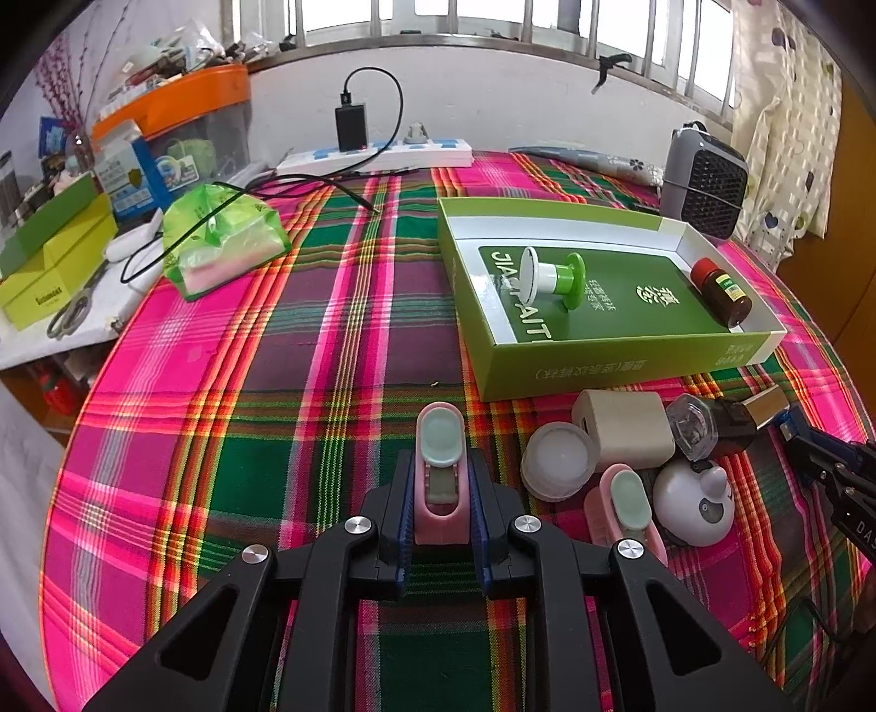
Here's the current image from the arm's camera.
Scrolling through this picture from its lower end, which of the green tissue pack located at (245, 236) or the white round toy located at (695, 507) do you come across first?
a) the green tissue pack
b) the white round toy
b) the white round toy
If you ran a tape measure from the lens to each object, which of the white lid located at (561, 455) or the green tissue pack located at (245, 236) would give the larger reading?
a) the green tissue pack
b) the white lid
a) the green tissue pack
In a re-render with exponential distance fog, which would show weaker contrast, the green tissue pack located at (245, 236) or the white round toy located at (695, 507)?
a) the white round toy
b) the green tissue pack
b) the green tissue pack
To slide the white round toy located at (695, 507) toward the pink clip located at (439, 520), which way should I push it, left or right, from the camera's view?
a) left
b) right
a) left
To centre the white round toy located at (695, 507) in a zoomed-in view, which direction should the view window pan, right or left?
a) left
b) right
b) right
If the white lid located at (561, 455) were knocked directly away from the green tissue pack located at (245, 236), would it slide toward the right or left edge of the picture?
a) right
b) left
a) right
